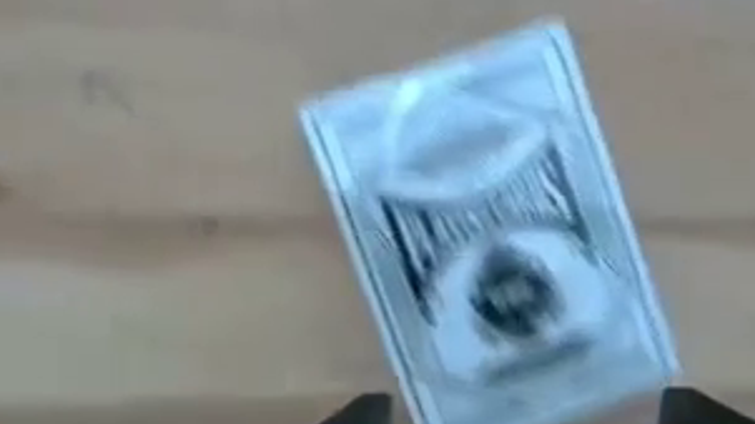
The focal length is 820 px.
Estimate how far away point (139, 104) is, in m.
0.210
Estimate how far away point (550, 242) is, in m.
0.200
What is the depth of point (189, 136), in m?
0.211
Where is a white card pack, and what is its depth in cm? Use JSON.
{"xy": [515, 174], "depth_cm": 19.9}
